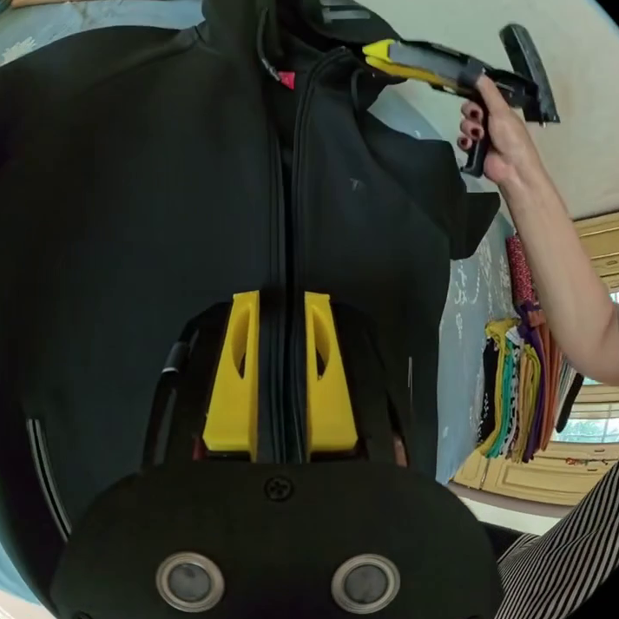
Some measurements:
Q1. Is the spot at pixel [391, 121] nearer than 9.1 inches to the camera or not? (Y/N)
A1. N

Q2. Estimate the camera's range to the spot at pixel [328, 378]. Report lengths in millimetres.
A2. approximately 83 millimetres

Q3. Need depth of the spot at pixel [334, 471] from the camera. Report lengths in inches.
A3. approximately 2.0 inches

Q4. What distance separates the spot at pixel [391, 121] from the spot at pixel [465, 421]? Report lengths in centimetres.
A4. approximately 61.2 centimetres

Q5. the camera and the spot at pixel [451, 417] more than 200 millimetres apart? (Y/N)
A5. Y

